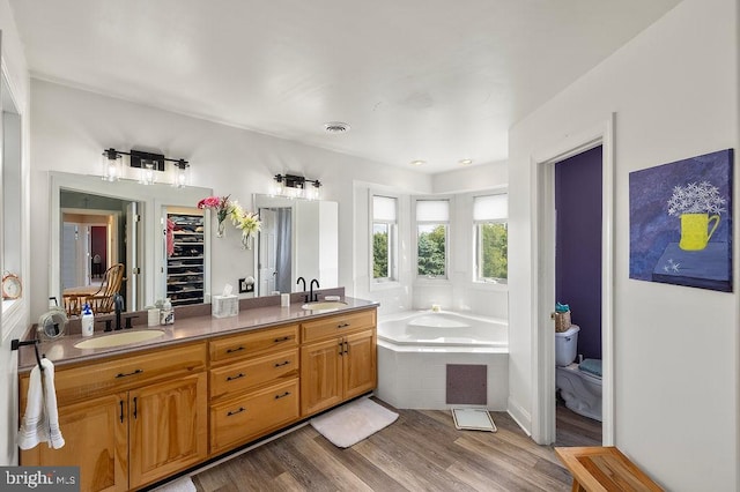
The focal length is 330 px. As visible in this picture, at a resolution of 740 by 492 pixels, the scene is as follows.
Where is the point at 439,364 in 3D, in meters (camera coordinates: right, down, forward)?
(0.64, 1.08, 3.03)

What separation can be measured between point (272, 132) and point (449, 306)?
3.30 metres

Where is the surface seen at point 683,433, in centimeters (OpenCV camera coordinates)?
(129, 78, 137)

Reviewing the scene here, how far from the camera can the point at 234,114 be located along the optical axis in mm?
2676

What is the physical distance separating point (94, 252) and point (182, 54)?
1.44 meters

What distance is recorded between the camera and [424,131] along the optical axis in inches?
119

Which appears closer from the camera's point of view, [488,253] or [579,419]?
[579,419]

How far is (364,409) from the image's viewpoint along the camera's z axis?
3.00 m

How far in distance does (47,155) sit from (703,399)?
363 cm

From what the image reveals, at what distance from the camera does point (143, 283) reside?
2.44 metres

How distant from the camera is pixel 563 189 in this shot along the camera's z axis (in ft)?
11.6

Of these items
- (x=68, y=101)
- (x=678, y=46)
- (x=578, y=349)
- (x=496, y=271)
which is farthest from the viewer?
(x=496, y=271)

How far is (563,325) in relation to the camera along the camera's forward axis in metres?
3.08

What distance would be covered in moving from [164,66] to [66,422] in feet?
6.53

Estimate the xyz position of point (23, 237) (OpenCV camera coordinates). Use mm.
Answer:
(-1897, -48, 1818)

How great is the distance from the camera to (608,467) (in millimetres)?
1581

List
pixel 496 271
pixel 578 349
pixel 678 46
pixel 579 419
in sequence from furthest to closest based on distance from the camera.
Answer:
1. pixel 496 271
2. pixel 578 349
3. pixel 579 419
4. pixel 678 46

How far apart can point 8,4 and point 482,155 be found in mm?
3727

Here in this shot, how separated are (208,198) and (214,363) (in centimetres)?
134

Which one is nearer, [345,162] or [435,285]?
[345,162]

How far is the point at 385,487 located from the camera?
206 cm

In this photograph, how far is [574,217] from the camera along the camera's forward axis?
3.49m
